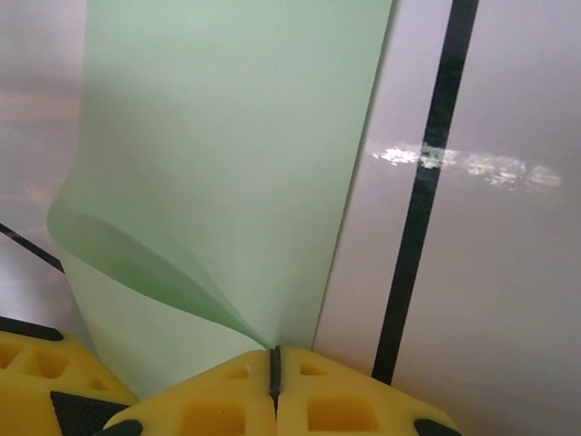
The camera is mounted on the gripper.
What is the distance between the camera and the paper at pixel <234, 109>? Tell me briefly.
The depth of the paper at pixel <234, 109> is 3.8 in.
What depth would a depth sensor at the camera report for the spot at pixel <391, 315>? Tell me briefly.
The estimated depth of the spot at pixel <391, 315> from the camera is 3.2 in.
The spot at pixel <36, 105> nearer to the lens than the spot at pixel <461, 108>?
No
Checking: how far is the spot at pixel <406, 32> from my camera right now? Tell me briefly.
The range from the camera to the spot at pixel <406, 32> is 2.9 in.
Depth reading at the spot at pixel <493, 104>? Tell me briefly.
The spot at pixel <493, 104> sits 2.7 in from the camera.
